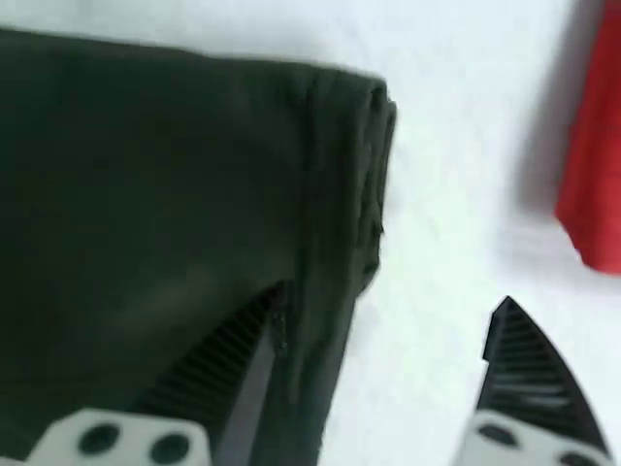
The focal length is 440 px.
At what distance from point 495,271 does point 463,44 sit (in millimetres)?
82

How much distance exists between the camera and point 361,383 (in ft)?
0.586

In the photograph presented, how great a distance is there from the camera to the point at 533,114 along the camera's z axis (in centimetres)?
15.3

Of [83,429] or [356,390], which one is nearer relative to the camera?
[83,429]

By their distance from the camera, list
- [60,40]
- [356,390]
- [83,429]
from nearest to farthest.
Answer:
[83,429]
[60,40]
[356,390]

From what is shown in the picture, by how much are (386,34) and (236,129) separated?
61 millimetres

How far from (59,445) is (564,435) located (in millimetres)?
83

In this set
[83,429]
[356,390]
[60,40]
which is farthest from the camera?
[356,390]

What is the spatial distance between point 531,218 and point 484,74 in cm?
5.4

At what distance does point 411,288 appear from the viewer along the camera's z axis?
0.554ft

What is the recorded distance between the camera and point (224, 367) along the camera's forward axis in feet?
0.306

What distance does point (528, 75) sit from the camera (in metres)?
0.151

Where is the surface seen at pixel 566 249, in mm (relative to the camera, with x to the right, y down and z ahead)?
(91, 6, 163)

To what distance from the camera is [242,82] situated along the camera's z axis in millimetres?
151

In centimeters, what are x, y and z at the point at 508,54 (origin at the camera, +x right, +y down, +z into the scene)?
(6.4, -6.1, 15.0)

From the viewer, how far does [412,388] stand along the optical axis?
0.584 feet

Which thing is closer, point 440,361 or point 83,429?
point 83,429

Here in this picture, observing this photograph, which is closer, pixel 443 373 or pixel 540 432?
pixel 540 432

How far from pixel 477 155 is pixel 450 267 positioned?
42 mm

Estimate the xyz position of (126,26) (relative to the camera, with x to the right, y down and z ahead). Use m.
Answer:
(-0.068, -0.072, 0.153)

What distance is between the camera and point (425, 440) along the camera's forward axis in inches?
7.19

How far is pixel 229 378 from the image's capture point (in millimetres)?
90

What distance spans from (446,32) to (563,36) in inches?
1.54
